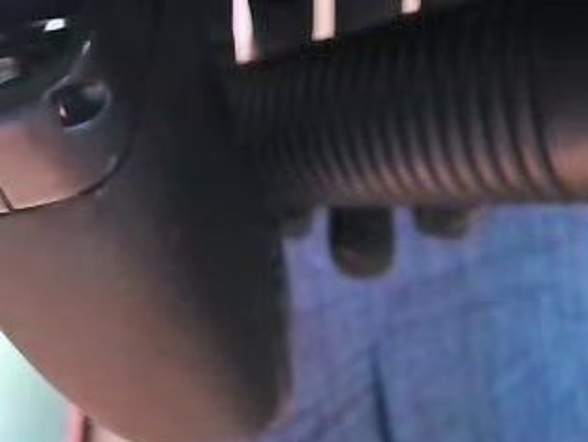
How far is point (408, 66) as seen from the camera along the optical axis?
0.066 m

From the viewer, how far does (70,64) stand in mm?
53

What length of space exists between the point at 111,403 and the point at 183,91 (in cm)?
4.6

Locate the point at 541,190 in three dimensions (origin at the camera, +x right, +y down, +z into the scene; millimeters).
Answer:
(29, -4, 65)

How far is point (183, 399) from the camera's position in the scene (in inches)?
3.27

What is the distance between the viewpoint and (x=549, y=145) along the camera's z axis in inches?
2.38

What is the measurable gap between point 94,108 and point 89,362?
0.118 feet

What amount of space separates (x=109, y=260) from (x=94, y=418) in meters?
0.035

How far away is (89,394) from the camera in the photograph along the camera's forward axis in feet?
0.265

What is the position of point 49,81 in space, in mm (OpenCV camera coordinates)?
(-23, -13, 53)

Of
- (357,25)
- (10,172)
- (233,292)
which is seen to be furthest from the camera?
(357,25)

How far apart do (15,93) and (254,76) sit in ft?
0.106

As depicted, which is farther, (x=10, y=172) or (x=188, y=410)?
(x=188, y=410)

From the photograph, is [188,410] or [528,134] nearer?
[528,134]

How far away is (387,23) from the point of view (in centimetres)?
7.1

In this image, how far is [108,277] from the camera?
0.065 metres

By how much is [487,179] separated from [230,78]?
3.7 centimetres

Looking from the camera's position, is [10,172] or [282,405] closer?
[10,172]

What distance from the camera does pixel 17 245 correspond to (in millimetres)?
61

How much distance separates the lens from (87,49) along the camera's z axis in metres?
0.054

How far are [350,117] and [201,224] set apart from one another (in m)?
0.022

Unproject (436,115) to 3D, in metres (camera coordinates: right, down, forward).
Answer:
(0.017, -0.012, 0.064)

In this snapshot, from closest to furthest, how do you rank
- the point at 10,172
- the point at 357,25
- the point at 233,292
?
the point at 10,172 → the point at 233,292 → the point at 357,25
